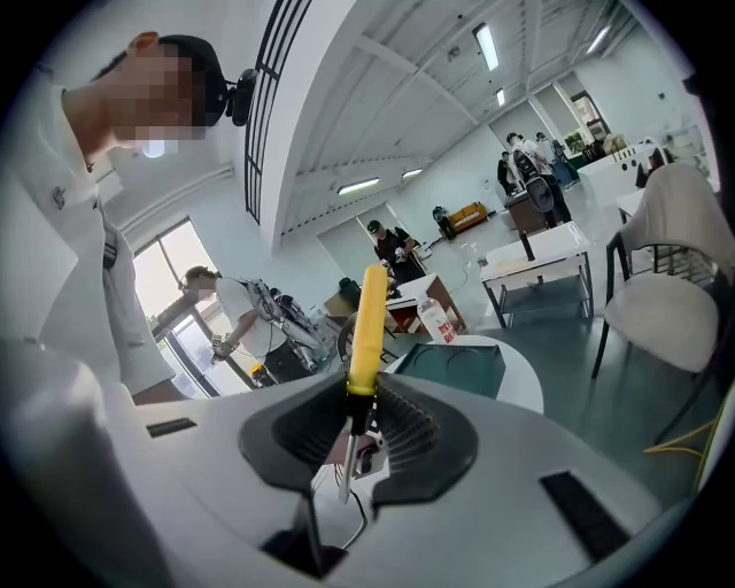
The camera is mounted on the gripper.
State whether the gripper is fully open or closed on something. Closed on an object
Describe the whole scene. A gripper holds a yellow-handled screwdriver upright in the foreground of a bright, white-walled room seen through a fisheye lens. A person in a dark cap with a blurred face stands close by on the left, and several other people stand or work farther back. Tables, a beige chair, large windows and ceiling lights fill the rest of the room.
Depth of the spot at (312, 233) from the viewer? About 4.30 m from the camera.
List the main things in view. Gripper, screwdriver, bottle, tables, chair, people, windows, ceiling lights
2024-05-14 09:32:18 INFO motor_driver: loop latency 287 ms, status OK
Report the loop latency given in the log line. 287 ms
